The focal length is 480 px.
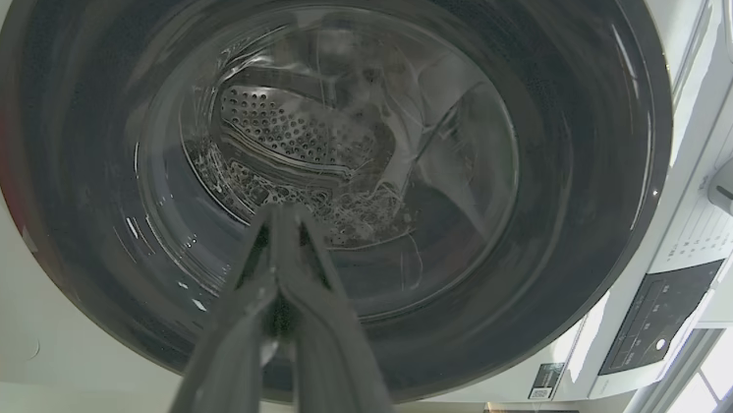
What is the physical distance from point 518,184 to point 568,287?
96mm

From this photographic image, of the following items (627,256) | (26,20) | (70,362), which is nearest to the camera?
(26,20)

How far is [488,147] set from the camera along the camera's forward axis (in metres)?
0.39

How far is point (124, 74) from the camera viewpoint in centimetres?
31.7

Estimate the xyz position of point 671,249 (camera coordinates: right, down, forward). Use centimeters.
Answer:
(26.6, 3.8, 47.1)

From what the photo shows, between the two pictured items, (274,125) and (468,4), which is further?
(274,125)

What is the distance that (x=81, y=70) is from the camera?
0.30 m

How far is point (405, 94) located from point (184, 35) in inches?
6.70

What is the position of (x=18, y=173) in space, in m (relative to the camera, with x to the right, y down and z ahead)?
(-0.280, -0.027, 0.341)

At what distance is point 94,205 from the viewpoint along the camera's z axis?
36.5cm

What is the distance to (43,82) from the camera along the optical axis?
0.997ft

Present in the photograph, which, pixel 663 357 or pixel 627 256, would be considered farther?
pixel 663 357

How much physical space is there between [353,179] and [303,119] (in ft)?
0.24

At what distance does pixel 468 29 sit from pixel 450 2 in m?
0.02

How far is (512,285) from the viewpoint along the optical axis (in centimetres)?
42.7

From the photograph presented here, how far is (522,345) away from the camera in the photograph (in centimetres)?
44.8

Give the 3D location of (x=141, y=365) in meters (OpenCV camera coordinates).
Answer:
(-0.256, 0.184, 0.513)

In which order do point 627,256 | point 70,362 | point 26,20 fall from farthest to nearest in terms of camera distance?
point 70,362 > point 627,256 > point 26,20

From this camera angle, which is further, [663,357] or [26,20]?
[663,357]

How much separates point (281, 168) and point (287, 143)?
0.03 m

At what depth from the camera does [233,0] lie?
30.0cm

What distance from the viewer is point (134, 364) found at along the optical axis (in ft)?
1.69

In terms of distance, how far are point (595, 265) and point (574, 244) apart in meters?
0.03
